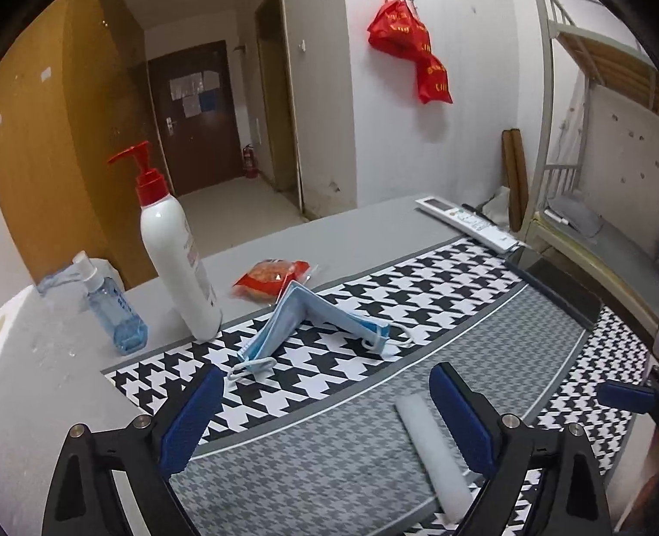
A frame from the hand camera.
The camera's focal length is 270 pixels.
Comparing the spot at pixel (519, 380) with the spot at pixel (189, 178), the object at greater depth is the spot at pixel (189, 178).
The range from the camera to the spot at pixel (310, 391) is 0.2 metres.
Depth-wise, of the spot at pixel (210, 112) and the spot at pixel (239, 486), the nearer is the spot at pixel (239, 486).
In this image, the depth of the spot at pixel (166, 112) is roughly 2.5 metres.
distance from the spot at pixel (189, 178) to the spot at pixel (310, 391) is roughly 3.7 metres
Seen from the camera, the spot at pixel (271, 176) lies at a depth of 2.8 metres.
